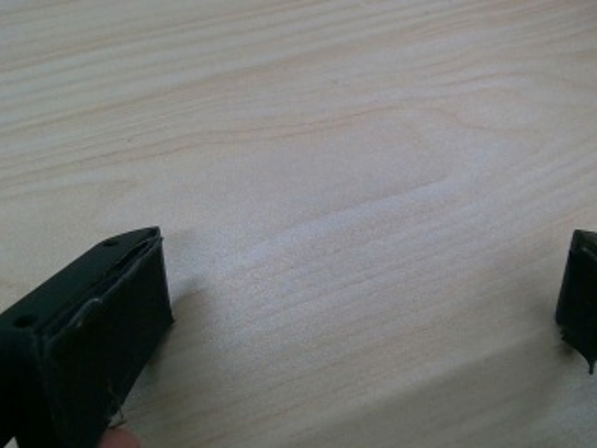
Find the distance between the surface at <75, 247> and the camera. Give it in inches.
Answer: ~5 inches
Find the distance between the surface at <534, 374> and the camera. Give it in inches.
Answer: ~4 inches
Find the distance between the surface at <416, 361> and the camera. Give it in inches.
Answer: ~5 inches
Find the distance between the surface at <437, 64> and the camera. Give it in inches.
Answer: ~6 inches
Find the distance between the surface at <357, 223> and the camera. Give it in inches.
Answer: ~5 inches
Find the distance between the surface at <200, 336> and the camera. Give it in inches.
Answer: ~5 inches
